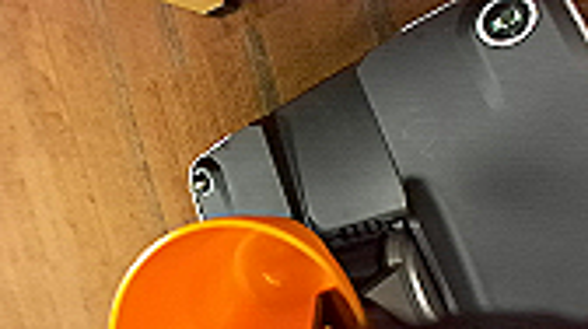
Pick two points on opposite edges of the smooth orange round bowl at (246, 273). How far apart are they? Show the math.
Real span ≈ 9.2 cm
Edge pixels: (127, 273), (344, 273)
Apparent span = 344 − 127 = 217 px
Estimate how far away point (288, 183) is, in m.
0.549
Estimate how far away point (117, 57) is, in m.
1.128
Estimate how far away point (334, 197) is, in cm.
51.9
